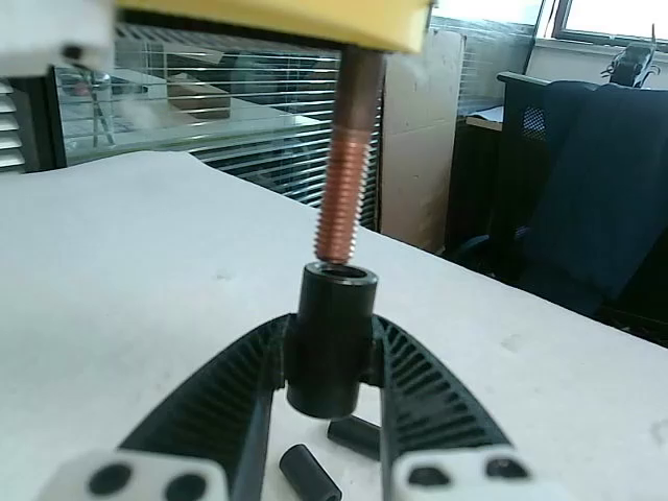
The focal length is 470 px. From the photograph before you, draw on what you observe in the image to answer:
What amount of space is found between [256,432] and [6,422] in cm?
26.9

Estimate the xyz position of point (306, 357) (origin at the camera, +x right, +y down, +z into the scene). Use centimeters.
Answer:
(-1.0, 2.8, 12.2)

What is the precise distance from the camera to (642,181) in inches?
22.57

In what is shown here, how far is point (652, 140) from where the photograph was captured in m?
0.555

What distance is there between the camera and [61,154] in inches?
29.91

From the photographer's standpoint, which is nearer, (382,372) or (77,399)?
(382,372)

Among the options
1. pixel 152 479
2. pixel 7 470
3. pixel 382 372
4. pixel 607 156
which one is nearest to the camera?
pixel 152 479

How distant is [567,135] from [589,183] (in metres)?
0.073

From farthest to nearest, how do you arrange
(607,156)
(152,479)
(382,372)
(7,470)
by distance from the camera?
(607,156) → (7,470) → (382,372) → (152,479)

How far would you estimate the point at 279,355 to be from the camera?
11.9cm

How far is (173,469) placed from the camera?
2.95 inches

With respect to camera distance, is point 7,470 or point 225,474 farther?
point 7,470

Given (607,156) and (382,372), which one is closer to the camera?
(382,372)

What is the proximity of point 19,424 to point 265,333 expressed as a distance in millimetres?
247

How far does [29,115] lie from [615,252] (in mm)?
850

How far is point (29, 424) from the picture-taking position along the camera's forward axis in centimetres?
27.9

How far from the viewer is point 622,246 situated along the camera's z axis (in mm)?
615

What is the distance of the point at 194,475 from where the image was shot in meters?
0.074

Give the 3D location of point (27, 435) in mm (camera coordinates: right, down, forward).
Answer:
(-183, 107, 272)

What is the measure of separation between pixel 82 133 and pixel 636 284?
3.190ft

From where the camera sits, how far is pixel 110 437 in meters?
0.279

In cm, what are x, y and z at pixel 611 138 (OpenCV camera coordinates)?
(33.2, -14.0, 58.8)

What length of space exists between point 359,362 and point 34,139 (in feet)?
2.558
